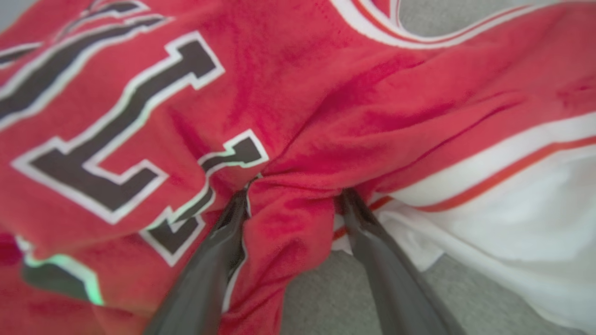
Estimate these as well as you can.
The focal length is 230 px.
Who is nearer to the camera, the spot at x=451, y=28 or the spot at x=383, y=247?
the spot at x=383, y=247

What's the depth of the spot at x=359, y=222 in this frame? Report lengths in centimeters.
~8.0 centimetres

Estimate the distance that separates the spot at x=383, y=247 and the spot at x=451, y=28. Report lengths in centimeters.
~12.5 centimetres

